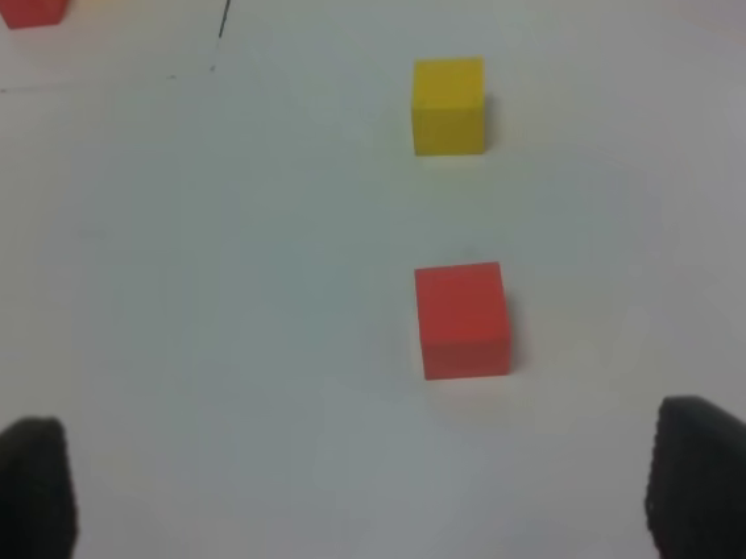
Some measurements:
How far ahead of the fingertips, along the approach axis, is the red block located at x=463, y=318? Round it. Approximately 22 cm.
What lateral offset separates the red block located at x=463, y=318 from the gripper's fingertips? Round it. Right: 7 cm.
